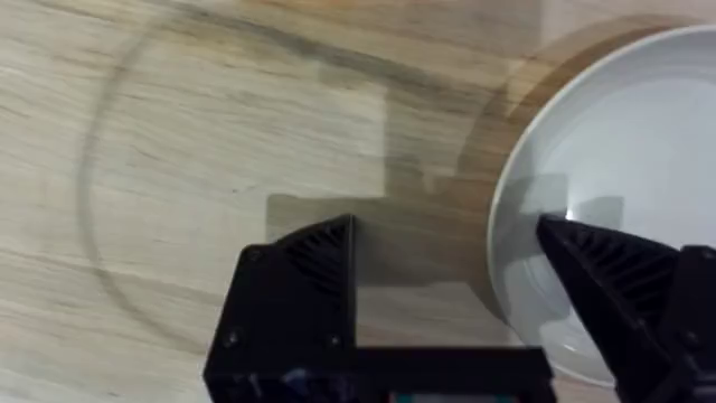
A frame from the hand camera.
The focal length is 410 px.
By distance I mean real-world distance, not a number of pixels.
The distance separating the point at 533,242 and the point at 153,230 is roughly 7.8 in.
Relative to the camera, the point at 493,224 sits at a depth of 8.3 in.
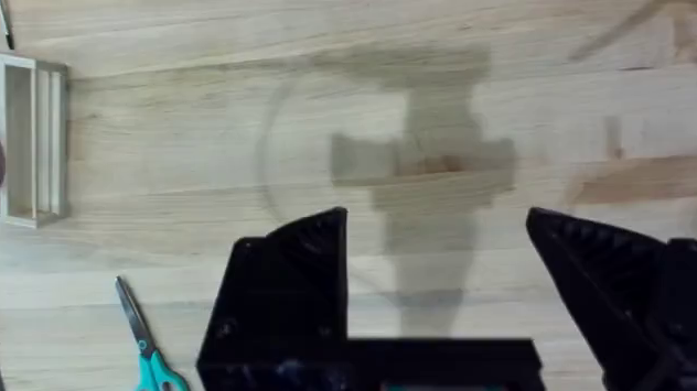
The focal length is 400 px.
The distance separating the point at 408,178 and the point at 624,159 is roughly 8.9 in.
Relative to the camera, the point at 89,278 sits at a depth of 19.9 in.
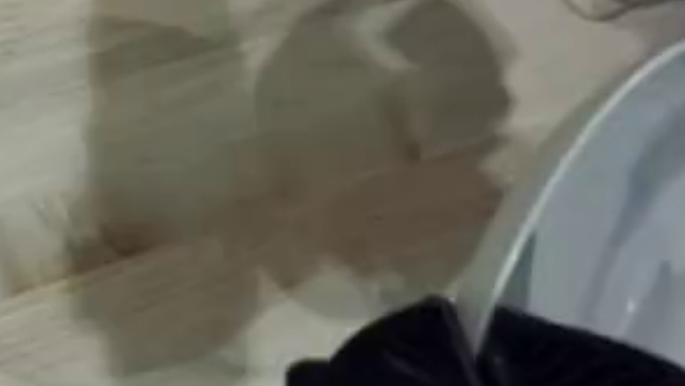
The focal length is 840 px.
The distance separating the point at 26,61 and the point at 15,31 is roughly 0.6 in.
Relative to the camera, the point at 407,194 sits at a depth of 19.5 in.
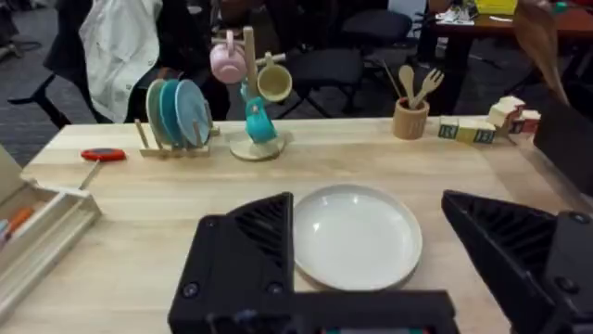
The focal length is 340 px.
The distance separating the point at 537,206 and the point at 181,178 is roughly 20.8 in.
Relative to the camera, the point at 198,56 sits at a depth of 45.9 in.
